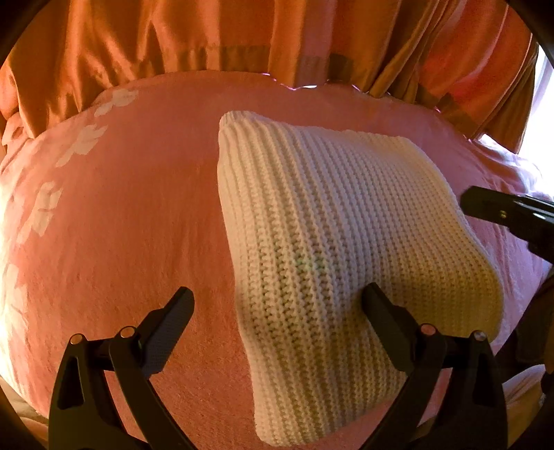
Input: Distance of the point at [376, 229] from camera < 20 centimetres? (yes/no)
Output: yes
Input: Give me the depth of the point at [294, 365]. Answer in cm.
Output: Around 8.7 centimetres.
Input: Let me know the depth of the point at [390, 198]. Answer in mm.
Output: 140 millimetres from the camera.
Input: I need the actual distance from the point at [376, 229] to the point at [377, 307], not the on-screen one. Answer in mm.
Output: It comes to 54 millimetres.
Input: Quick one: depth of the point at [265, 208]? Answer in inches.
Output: Its depth is about 4.7 inches.
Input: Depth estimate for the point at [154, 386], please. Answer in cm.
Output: Looks like 11.2 centimetres.
